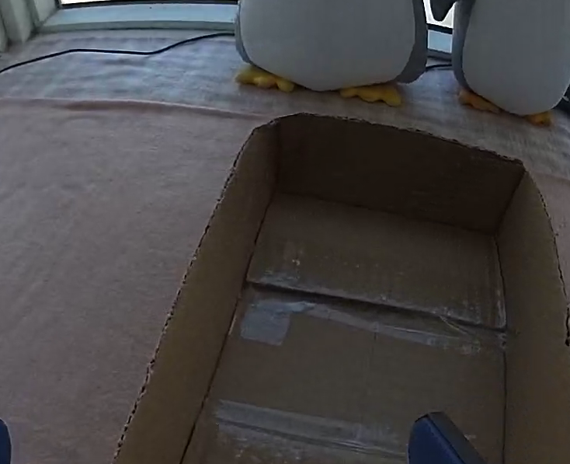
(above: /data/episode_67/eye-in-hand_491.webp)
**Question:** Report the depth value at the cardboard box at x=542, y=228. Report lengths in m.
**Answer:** ~0.236 m

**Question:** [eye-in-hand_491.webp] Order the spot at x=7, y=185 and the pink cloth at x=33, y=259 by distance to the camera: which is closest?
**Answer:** the pink cloth at x=33, y=259

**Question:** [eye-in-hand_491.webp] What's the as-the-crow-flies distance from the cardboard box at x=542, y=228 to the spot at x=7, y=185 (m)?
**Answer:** ~0.376 m

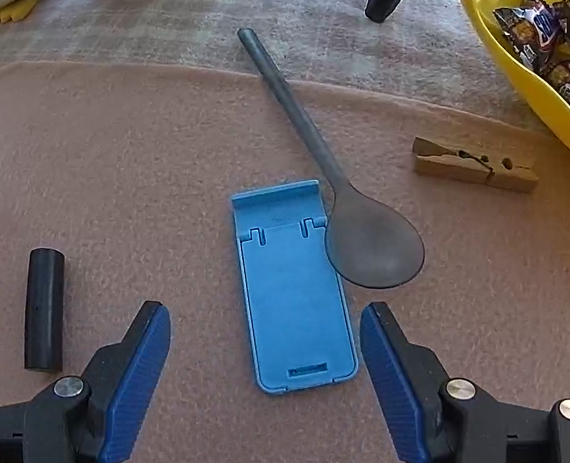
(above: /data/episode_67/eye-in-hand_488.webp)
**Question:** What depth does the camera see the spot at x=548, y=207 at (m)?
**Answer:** ~0.157 m

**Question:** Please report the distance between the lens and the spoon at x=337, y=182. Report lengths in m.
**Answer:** ~0.164 m

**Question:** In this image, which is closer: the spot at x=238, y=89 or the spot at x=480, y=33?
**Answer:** the spot at x=480, y=33

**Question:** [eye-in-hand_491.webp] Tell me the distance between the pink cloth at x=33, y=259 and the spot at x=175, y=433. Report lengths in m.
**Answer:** ~0.166 m

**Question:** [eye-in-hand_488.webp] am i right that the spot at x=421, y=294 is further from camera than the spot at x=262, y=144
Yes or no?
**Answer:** no

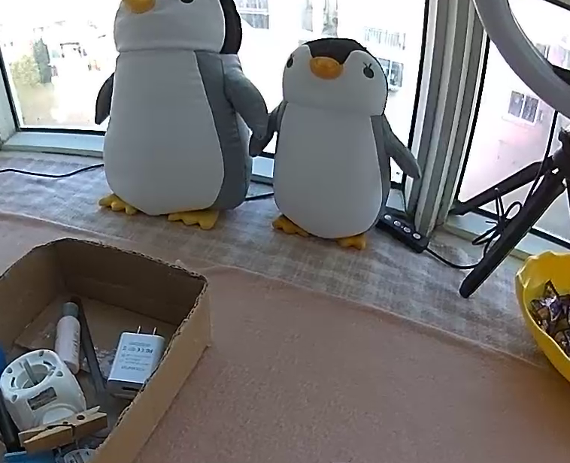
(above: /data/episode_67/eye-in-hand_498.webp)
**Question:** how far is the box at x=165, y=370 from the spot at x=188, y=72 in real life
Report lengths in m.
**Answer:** ~0.309 m

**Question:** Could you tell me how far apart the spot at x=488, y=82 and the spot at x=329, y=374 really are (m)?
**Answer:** ~0.376 m

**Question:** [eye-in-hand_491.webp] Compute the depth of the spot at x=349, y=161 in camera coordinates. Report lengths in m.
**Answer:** ~0.303 m

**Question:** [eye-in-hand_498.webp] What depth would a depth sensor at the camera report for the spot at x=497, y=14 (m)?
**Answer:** ~0.320 m

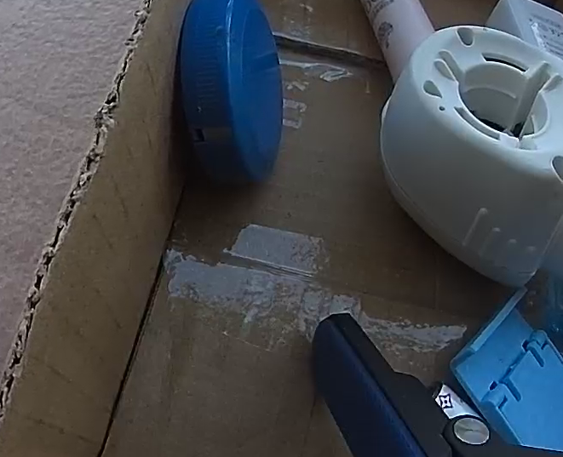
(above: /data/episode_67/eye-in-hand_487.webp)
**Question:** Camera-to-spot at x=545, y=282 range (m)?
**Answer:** ~0.143 m

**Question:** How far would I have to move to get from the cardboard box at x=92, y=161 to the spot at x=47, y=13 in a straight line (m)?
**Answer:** ~0.128 m

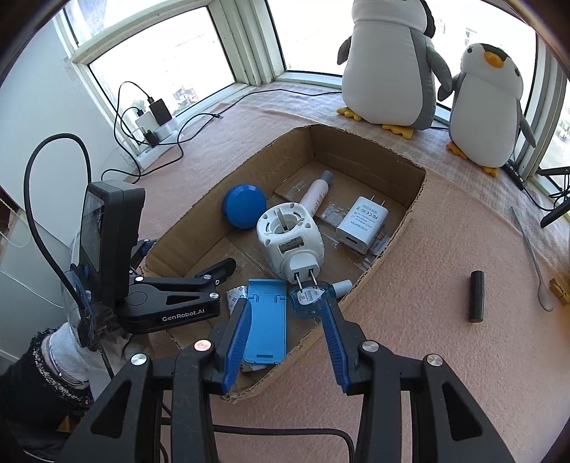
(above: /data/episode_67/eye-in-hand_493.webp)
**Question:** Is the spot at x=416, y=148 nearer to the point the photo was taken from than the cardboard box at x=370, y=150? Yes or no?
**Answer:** no

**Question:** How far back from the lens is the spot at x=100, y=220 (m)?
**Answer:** ~0.101 m

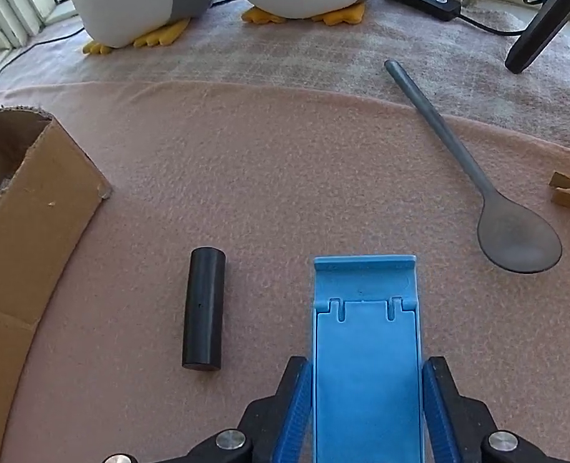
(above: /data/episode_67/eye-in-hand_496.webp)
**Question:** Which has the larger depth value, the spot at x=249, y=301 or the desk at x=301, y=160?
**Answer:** the desk at x=301, y=160

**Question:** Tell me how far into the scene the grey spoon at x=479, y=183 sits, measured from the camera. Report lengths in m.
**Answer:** ~0.165 m

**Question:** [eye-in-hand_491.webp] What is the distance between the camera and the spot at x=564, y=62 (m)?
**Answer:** ~0.381 m

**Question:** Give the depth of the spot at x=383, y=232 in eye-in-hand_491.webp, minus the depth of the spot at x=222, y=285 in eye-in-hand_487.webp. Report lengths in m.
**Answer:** 0.173 m

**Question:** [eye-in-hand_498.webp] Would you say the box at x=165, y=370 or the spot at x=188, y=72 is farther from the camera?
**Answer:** the spot at x=188, y=72

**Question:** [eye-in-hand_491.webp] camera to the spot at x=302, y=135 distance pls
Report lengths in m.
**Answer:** ~0.295 m

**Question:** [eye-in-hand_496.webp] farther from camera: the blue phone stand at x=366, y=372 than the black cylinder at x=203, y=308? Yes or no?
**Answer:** no

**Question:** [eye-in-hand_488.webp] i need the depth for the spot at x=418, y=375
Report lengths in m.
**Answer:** ~0.083 m

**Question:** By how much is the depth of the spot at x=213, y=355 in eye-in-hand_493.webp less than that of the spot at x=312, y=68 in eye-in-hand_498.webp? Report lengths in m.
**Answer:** 0.360 m

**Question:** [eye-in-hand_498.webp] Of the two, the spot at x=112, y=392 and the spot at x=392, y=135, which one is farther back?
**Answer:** the spot at x=392, y=135

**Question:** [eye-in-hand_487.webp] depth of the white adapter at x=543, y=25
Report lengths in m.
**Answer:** ~0.176 m

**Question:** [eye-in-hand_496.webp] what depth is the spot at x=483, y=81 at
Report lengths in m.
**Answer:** ~0.207 m

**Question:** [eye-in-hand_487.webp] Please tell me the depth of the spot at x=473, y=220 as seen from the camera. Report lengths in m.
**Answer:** ~0.121 m

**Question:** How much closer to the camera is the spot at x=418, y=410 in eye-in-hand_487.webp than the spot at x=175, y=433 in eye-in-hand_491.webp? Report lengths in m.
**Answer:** 0.103 m

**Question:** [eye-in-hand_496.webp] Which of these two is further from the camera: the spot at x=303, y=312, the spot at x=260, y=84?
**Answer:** the spot at x=260, y=84

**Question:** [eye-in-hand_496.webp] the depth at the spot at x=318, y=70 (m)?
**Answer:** ~0.242 m

